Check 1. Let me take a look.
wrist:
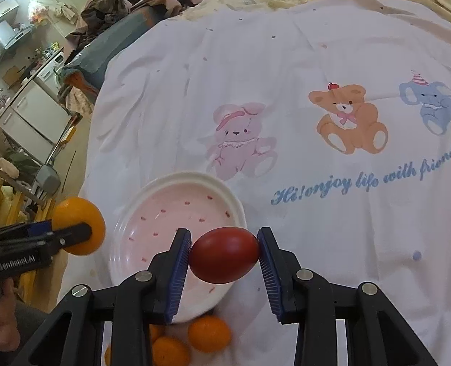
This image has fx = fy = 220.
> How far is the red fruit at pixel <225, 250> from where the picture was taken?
4.1 inches.
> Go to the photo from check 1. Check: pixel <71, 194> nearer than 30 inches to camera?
No.
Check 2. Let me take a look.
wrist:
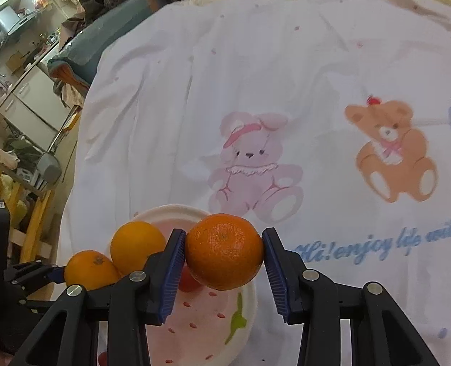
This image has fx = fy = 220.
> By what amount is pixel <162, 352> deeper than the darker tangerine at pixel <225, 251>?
2.9 inches.
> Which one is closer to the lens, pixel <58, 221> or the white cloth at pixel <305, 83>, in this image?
The white cloth at pixel <305, 83>.
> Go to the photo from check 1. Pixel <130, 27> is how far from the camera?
22.0 inches.
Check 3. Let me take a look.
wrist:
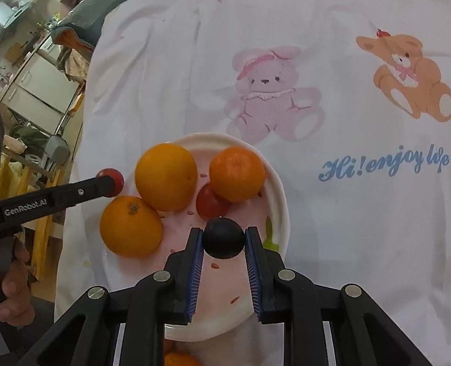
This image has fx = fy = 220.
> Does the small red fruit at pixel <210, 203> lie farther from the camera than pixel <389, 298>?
Yes.
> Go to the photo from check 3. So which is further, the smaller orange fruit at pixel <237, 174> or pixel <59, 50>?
Pixel <59, 50>.
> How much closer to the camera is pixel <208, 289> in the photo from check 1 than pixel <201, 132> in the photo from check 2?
2.9 inches.
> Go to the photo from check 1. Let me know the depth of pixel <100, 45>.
17.4 inches.
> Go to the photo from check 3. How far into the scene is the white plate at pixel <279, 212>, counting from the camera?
6.3 inches.
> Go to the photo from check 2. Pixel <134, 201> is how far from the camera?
11.1 inches.
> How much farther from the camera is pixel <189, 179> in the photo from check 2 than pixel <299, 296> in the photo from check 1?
7.9 inches.
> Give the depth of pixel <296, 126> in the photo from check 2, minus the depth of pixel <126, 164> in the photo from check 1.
-5.0 inches.
